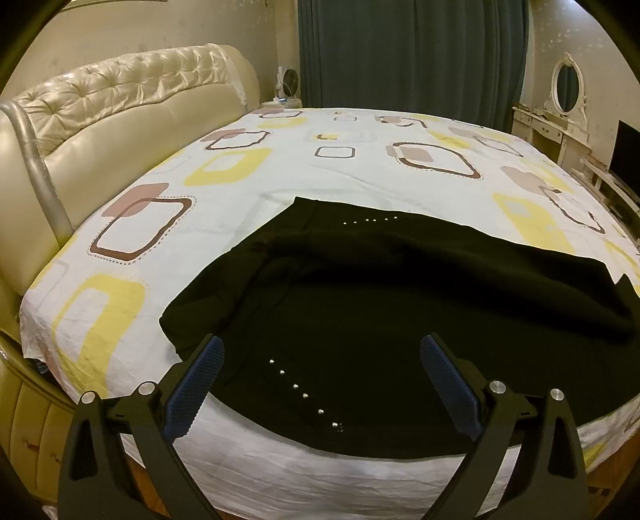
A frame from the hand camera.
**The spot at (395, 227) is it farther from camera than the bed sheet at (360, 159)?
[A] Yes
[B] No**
[B]

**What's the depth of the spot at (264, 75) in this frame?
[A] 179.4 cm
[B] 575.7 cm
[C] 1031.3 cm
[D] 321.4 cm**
[A]

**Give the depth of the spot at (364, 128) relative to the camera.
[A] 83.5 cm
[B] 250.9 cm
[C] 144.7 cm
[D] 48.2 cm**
[A]

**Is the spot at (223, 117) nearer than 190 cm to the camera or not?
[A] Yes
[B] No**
[A]

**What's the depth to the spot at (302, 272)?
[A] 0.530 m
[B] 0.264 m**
[B]

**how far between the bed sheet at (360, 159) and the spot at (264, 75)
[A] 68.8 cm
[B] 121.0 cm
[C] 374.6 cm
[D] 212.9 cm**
[D]

